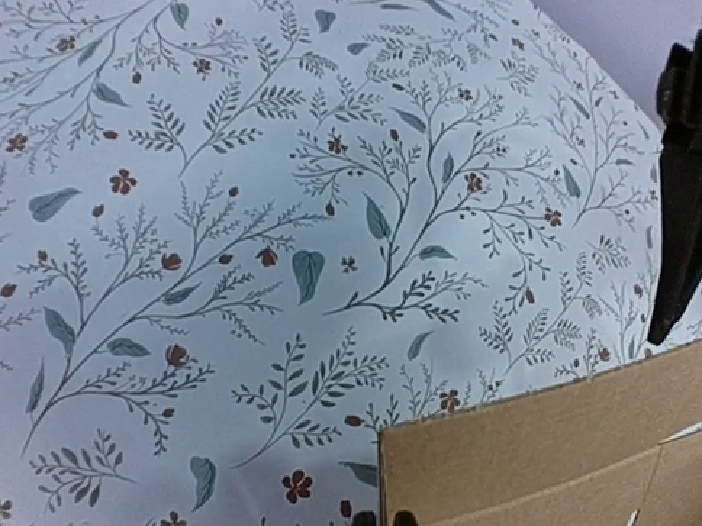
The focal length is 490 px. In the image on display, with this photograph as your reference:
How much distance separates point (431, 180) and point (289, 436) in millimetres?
201

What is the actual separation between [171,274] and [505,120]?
298 mm

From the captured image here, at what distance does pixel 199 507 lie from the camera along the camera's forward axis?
0.222 m

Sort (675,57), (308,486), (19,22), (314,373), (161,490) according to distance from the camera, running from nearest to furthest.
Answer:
(675,57) < (161,490) < (308,486) < (314,373) < (19,22)

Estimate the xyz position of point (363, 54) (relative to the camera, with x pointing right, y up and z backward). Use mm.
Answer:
(8, 169, -376)

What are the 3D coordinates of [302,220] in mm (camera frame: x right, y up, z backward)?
(-30, 26, -301)

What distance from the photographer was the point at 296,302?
28.1 cm

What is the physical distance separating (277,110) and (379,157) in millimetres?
78

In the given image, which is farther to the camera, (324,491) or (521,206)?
(521,206)

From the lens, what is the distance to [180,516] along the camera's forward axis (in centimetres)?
21.7

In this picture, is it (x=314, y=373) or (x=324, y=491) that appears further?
(x=314, y=373)

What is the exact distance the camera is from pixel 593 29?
523 millimetres

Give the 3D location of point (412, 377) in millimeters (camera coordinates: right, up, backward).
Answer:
(36, -68, -285)

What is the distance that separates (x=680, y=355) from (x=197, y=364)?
0.222 m

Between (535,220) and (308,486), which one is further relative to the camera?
(535,220)

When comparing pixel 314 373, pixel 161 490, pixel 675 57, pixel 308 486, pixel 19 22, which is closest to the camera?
pixel 675 57

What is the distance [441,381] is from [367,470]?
7.1 cm

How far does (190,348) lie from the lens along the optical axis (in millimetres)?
252

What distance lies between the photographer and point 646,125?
488 mm

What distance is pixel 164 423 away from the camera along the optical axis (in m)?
0.233

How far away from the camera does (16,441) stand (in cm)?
20.3

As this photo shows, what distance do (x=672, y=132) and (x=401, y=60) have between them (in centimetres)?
26.9

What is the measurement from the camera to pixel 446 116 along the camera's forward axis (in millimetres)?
377
